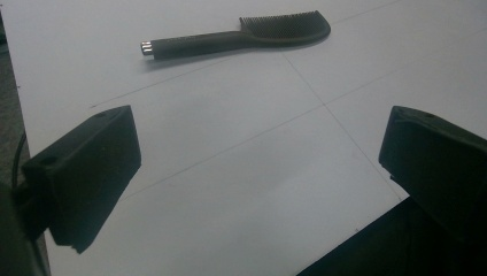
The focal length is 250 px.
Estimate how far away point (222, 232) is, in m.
0.183
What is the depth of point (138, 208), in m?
0.185
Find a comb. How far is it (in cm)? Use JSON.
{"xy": [241, 35], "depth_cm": 26.4}
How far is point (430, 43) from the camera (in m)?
0.305
